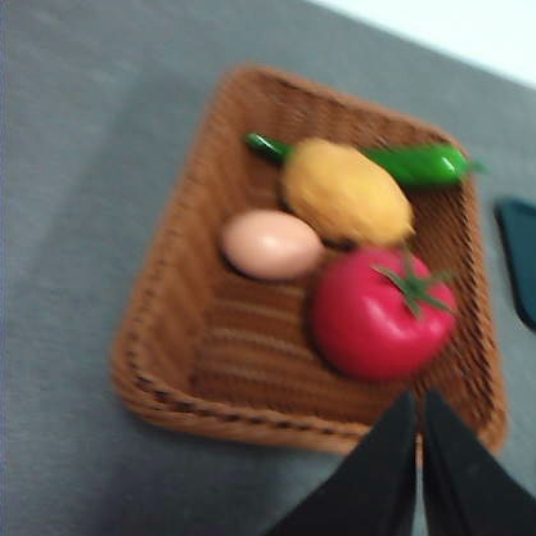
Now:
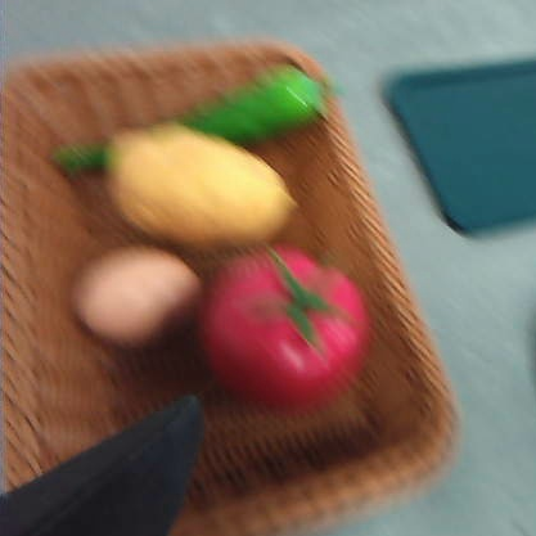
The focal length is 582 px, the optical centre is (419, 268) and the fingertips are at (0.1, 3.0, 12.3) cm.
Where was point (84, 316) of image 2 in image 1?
[224, 245]
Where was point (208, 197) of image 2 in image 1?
[359, 198]
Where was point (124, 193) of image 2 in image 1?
[296, 171]
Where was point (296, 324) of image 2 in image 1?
[405, 299]
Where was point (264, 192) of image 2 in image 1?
[398, 214]
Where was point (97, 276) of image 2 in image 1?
[247, 221]
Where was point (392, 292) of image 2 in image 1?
[479, 318]
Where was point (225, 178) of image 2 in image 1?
[377, 190]
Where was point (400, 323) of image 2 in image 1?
[477, 342]
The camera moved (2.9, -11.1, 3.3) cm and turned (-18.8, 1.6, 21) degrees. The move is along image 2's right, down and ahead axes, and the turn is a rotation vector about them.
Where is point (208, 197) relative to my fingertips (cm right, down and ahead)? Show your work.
Match in image 1: (359, 198)
Lens distortion: small
Without the rotation = (359, 198) rotated by (18.8, -1.6, -21) degrees = (276, 26)
Parallax in y = 26 - 197 = -171 px
Pixels from centre = 26 - 268 = -242 px
Depth = (focal length * move down - pixels from centre * move ahead) / parallax = (582 * (-11.1) - (-242) * 3.3) / (-171) = (-6460.2 - (-798.6)) / (-171) = -5661.6 / (-171) = 33.1 cm
Right of the camera = (x - centre x) * depth / focal length = (208 - 419) * 33.1 / 582 = -12.0 cm
Down from the camera = (y - centre y) * depth / focal length = (197 - 268) * 33.1 / 582 = -4.0 cm
From the fingertips = (right, down, depth) - fingertips = (-12.0, -4.0, 33.1) - (0.1, 3.0, 12.3) = (-12.1, -7.0, 20.8) cm
Between the fingers? no
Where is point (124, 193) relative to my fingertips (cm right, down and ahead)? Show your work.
Match in image 1: (296, 171)
Lens distortion: small
Without the rotation = (296, 171) rotated by (18.8, -1.6, -21) degrees = (199, 21)
Parallax in y = 21 - 193 = -172 px
Pixels from centre = 21 - 268 = -247 px
Depth = (focal length * move down - pixels from centre * move ahead) / parallax = (582 * (-11.1) - (-247) * 3.3) / (-172) = (-6460.2 - (-815.1)) / (-172) = -5645.1 / (-172) = 32.8 cm
Right of the camera = (x - centre x) * depth / focal length = (124 - 419) * 32.8 / 582 = -16.6 cm
Down from the camera = (y - centre y) * depth / focal length = (193 - 268) * 32.8 / 582 = -4.2 cm
From the fingertips = (right, down, depth) - fingertips = (-16.6, -4.2, 32.8) - (0.1, 3.0, 12.3) = (-16.7, -7.2, 20.5) cm
Between the fingers? no
